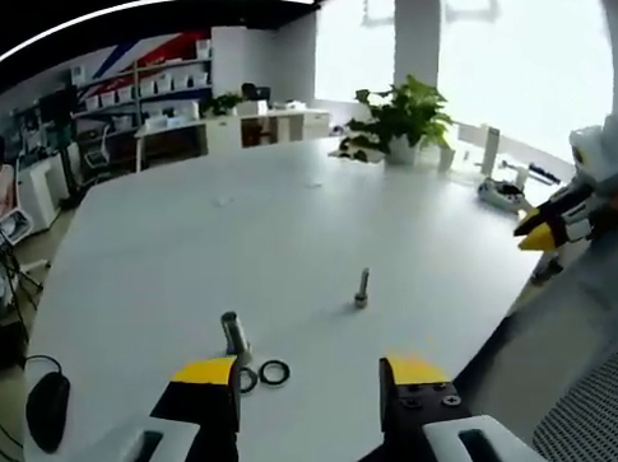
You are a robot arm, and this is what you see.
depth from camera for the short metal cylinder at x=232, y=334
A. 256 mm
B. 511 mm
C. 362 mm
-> A.
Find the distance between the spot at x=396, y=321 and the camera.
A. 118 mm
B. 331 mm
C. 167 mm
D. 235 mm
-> B.
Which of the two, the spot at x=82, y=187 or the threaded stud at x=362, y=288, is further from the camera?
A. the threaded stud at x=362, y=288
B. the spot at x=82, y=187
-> B.
